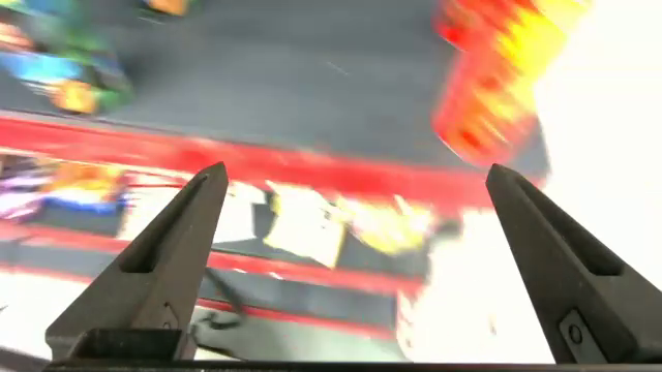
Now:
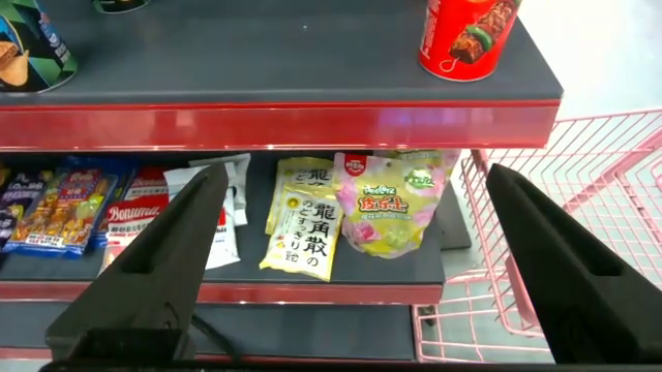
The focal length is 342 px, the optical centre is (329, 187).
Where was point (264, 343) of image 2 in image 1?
[266, 296]
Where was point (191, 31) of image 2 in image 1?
[221, 54]
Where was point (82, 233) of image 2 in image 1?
[107, 196]
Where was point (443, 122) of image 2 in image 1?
[443, 182]
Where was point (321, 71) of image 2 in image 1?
[340, 122]
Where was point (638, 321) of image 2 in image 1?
on the gripper
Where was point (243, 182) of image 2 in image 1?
hidden
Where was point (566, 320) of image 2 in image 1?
on the gripper
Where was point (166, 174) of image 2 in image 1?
hidden
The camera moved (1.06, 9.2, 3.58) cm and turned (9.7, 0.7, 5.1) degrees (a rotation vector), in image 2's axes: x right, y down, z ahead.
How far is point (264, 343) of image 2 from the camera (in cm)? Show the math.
Same point in image 1: (266, 296)
Lens distortion: small
Without the rotation = (266, 296) rotated by (-9.7, -0.7, -5.1) degrees = (270, 370)
Parallax in y = 370 - 343 = 27 px
Pixels from centre = 370 - 187 = 183 px
Depth = (focal length * move down - pixels from centre * move ahead) / parallax = (342 * 9.2 - 183 * 3.58) / 27 = (3146.4 - 655.14) / 27 = 2491.26 / 27 = 92.3 cm
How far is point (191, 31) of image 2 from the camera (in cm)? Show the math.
Same point in image 1: (221, 54)
Lens distortion: small
Without the rotation = (221, 54) rotated by (-9.7, -0.7, -5.1) degrees = (213, 126)
Parallax in y = 126 - 31 = 95 px
Pixels from centre = 126 - 187 = -61 px
Depth = (focal length * move down - pixels from centre * move ahead) / parallax = (342 * 9.2 - (-61) * 3.58) / 95 = (3146.4 - (-218.38)) / 95 = 3364.78 / 95 = 35.4 cm
